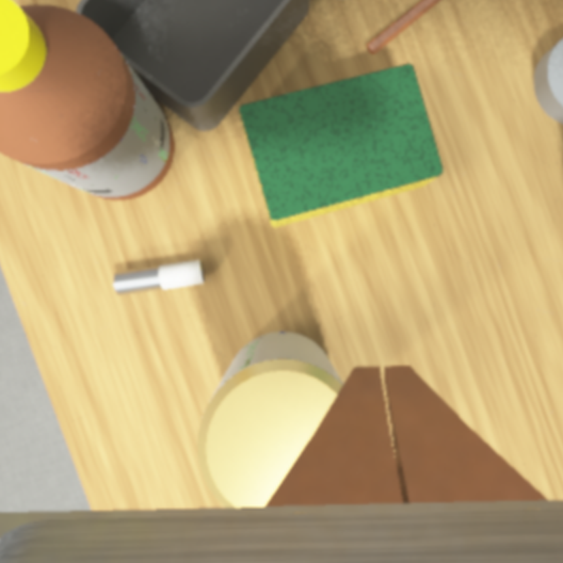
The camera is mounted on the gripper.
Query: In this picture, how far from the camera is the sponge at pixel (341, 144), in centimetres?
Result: 29.4 cm
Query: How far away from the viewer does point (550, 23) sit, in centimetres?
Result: 33.4 cm
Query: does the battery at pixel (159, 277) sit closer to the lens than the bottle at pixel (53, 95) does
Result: nope
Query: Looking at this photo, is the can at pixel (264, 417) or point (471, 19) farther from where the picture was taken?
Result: point (471, 19)
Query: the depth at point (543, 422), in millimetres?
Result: 335 mm
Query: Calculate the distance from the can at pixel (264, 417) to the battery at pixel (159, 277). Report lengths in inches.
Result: 5.4 in
